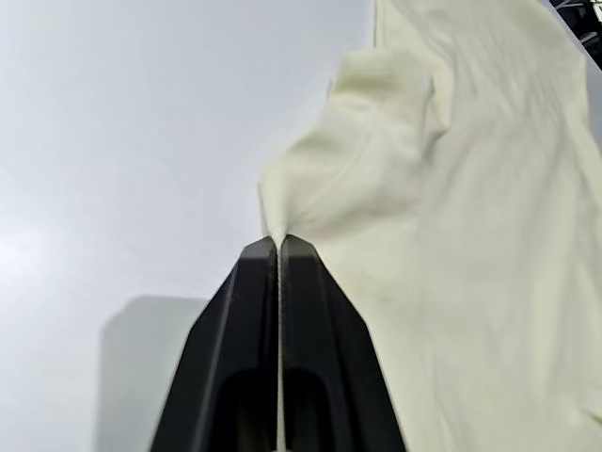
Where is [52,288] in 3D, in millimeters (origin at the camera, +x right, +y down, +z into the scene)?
(-72, 14, 82)

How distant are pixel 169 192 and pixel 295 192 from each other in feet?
0.152

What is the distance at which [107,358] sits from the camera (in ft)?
0.271

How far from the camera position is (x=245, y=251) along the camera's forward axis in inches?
3.10

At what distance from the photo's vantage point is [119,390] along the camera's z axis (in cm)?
8.2

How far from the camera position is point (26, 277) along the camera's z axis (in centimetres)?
8.0

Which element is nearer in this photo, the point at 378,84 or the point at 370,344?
the point at 370,344

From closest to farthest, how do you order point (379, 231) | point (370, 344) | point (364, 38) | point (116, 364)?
1. point (370, 344)
2. point (116, 364)
3. point (379, 231)
4. point (364, 38)

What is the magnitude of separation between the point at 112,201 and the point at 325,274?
0.247 feet

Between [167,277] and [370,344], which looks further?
[167,277]

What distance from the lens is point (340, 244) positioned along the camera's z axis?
0.368 ft

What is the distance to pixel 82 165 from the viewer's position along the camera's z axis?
0.094m

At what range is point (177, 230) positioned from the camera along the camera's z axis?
0.328ft

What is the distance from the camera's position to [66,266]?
8.5 centimetres

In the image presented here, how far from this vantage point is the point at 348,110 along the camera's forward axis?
0.139m

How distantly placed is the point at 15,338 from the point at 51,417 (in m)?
0.023

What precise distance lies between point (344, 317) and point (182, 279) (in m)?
0.060

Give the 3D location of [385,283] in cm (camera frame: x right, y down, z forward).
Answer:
(3.4, 1.8, 11.7)

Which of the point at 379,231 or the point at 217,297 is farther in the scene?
the point at 379,231

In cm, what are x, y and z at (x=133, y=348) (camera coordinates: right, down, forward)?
(-5.1, 3.3, 8.6)

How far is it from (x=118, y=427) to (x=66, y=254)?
2.06 inches

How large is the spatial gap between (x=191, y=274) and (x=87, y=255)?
0.031 meters

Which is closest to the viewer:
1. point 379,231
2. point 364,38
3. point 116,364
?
point 116,364
